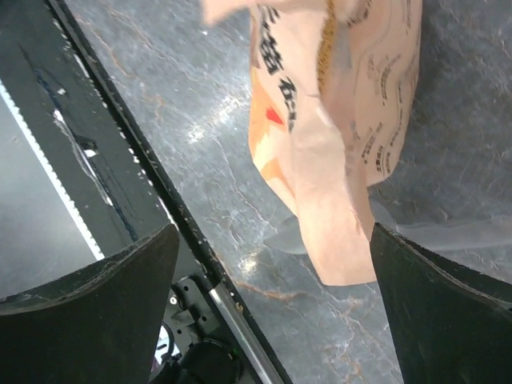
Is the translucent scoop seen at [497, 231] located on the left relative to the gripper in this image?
No.

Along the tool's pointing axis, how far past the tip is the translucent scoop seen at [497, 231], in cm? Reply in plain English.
Roughly 8.2 cm.

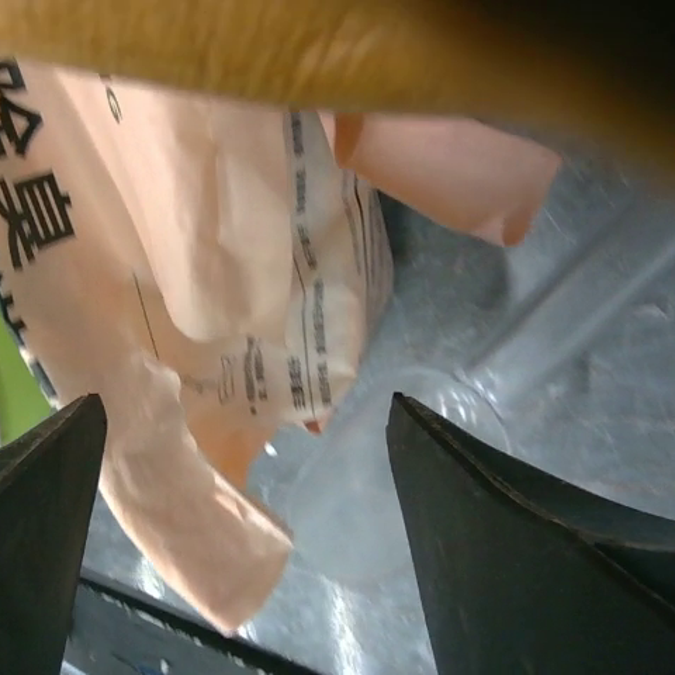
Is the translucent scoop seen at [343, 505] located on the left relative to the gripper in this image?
No.

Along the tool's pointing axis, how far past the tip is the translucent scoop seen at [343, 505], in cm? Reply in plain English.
Roughly 5.2 cm.

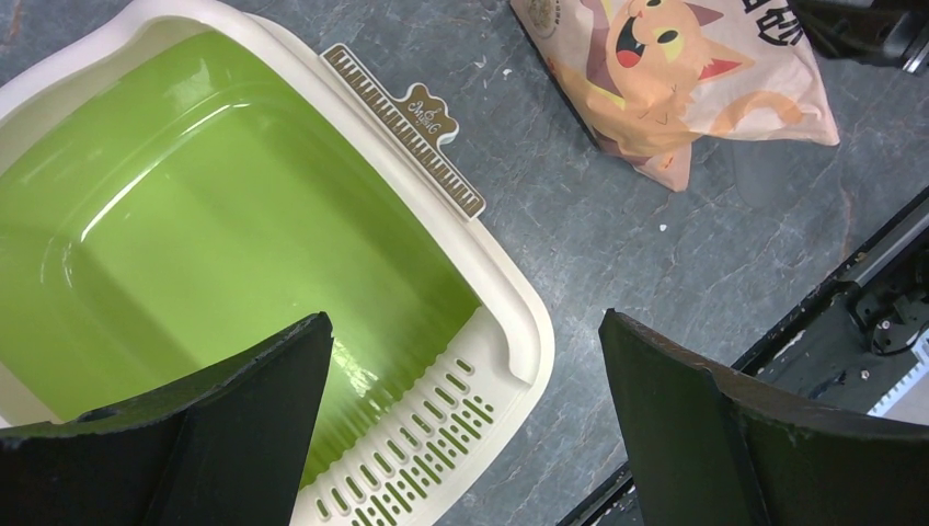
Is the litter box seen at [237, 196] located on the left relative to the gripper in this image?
Yes.

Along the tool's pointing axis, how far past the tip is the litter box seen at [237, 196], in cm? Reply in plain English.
Roughly 20.6 cm.

